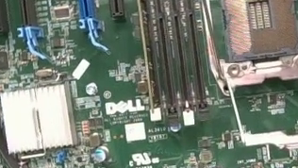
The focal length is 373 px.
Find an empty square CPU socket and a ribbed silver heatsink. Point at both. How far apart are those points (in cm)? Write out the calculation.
Empty square CPU socket: pixel (260, 24), depth ~ 25.3 cm
Ribbed silver heatsink: pixel (36, 115), depth ~ 24.4 cm
Difference in the image plane ~ 16.2 cm
Depth difference = 25.3 - 24.4 = 0.9 cm
Total distance = sqrt(difference in the image plane**2 + depth difference**2) = sqrt(16.2**2 + 0.9**2) = 16.2 cm
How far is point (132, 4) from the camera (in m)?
0.256
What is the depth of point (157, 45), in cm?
25.2
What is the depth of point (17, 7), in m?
0.256
